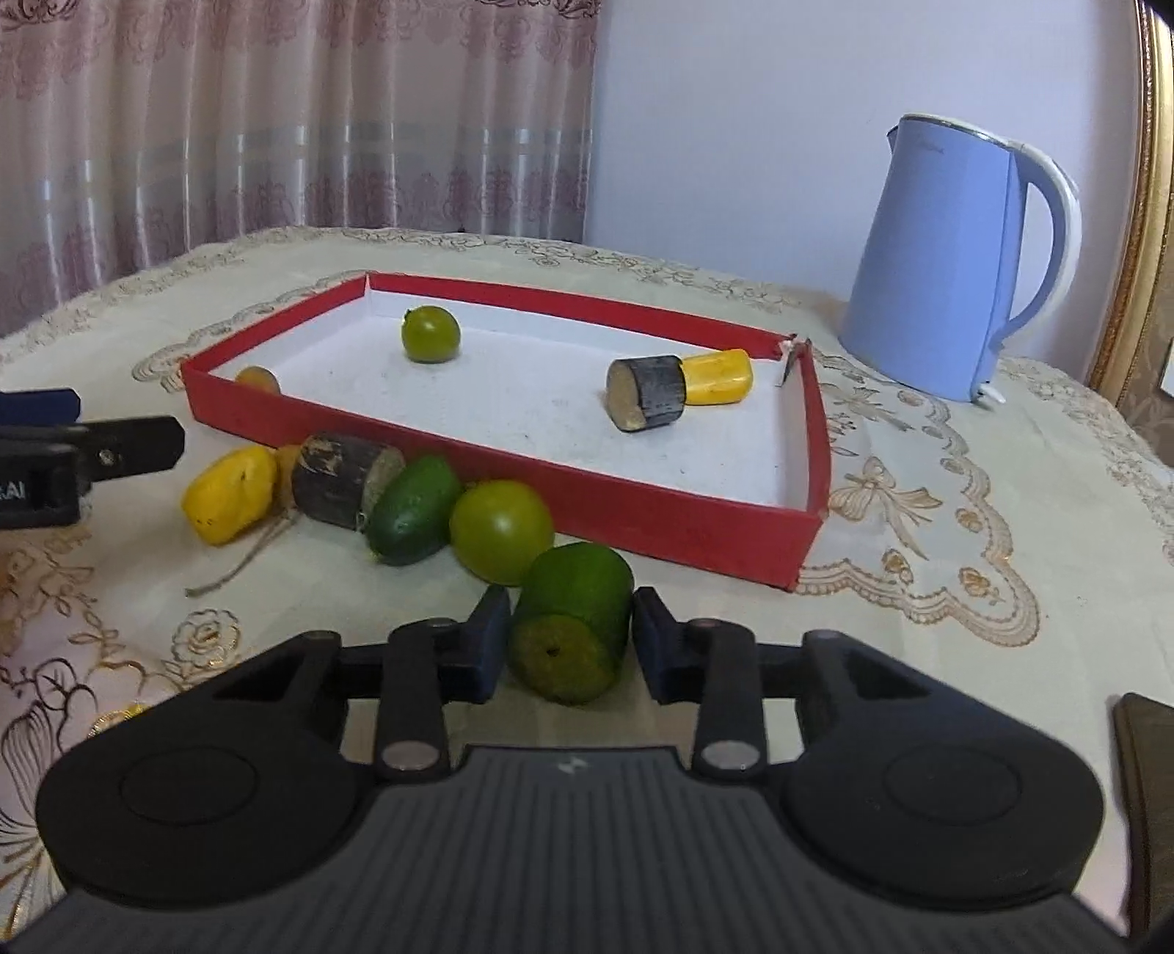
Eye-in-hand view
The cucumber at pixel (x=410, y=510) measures 4.0 cm across.
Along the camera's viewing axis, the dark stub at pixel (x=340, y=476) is 18.3 cm out.
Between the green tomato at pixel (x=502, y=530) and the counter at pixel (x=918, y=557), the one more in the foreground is the green tomato.
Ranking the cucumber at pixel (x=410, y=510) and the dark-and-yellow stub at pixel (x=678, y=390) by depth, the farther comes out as the dark-and-yellow stub.
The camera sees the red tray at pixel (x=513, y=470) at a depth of 19.1 cm.
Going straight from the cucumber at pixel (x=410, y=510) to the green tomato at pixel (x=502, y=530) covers 3.4 cm.
